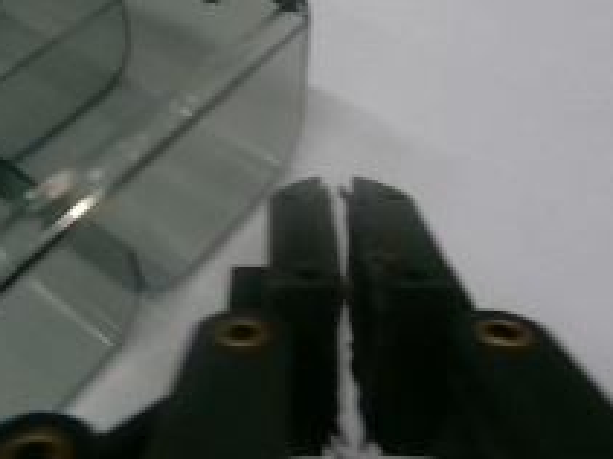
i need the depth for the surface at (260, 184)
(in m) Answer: The depth is 0.168 m.
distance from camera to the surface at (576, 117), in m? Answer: About 0.188 m.
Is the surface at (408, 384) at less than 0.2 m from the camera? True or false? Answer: true
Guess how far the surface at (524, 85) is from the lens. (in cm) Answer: It's about 19.6 cm away.
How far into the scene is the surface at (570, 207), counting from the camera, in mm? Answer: The depth is 168 mm.
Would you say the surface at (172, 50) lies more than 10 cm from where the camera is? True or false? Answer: true
